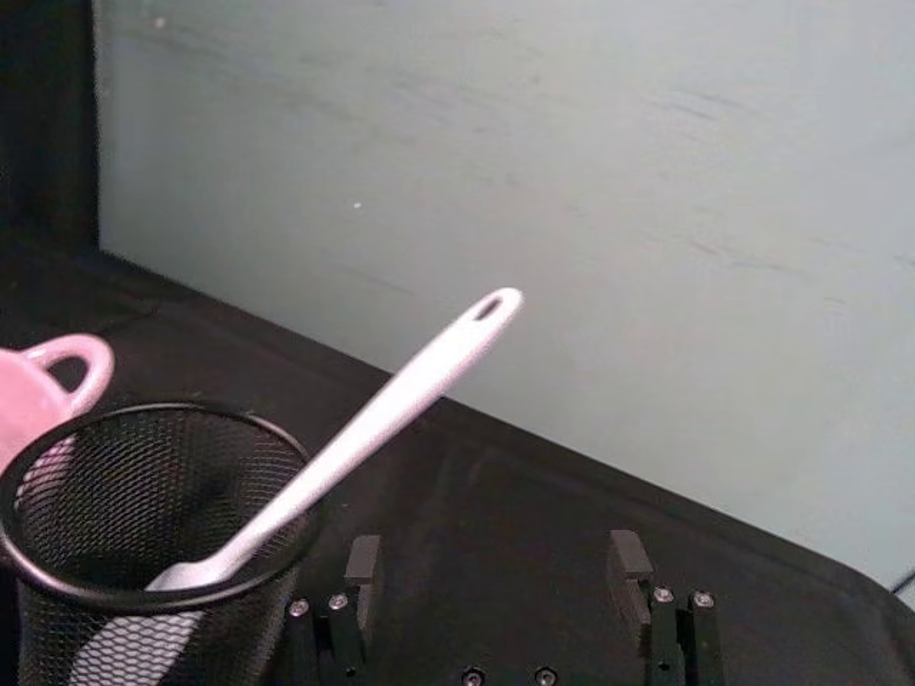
**Question:** How far does the handle at pixel 465,342 extend at its longest?
(a) 20.3 cm
(b) 8.4 cm
(c) 31.5 cm
(d) 13.1 cm
**Answer:** d

